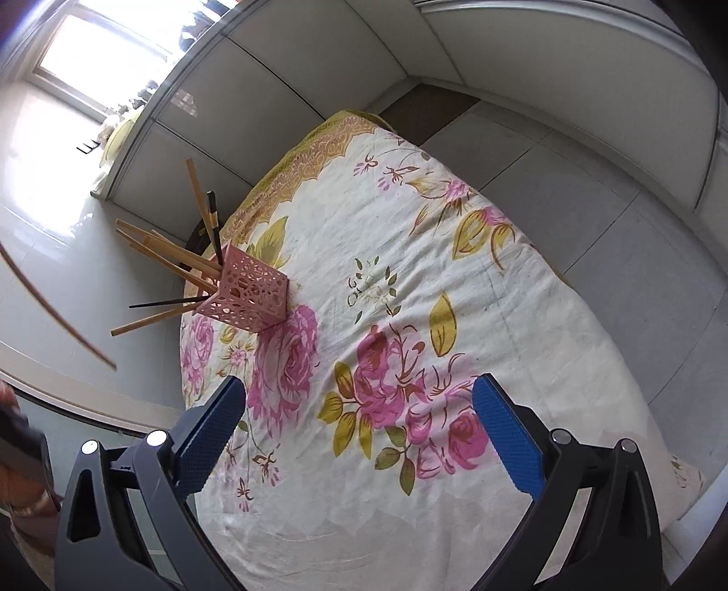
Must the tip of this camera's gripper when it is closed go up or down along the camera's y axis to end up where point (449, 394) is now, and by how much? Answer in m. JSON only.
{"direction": "down", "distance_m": 0.031}

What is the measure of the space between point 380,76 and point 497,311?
1.119m

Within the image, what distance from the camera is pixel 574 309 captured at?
0.150 meters

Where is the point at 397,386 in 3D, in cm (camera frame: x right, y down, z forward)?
(3.1, 6.9, 21.7)

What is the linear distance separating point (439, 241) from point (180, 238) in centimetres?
121.3

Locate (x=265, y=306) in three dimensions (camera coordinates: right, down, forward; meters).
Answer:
(-0.112, 0.007, 0.322)

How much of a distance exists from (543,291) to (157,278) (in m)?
1.093

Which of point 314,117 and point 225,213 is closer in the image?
point 314,117

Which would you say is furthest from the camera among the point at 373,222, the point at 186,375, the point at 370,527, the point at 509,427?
the point at 186,375

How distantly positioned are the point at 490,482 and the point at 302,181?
1.619ft

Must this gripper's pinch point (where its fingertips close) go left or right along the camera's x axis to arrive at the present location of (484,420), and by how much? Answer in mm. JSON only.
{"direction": "right", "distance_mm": 49}

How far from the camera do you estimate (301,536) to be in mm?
205

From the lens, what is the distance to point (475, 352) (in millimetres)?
187

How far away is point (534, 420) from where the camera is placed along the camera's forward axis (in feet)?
0.244

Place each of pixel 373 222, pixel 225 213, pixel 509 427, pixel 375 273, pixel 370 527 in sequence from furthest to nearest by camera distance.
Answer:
pixel 225 213 > pixel 373 222 > pixel 375 273 > pixel 370 527 > pixel 509 427

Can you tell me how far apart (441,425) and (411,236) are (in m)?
0.173

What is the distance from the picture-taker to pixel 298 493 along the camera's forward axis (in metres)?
0.230

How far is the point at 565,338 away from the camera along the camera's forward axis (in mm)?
148

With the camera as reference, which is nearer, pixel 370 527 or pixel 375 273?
pixel 370 527

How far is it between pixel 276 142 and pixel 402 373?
41.15 inches

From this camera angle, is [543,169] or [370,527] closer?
[370,527]

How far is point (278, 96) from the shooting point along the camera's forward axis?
2.612 feet

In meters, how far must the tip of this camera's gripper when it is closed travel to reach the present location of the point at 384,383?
0.104

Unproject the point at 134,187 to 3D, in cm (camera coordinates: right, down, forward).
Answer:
(-90.9, -45.8, 79.2)

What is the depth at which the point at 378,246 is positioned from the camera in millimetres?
288

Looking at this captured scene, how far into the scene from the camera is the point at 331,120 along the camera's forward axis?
0.499 m

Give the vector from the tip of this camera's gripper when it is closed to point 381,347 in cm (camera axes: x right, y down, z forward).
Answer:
(1.8, 0.4, 11.1)
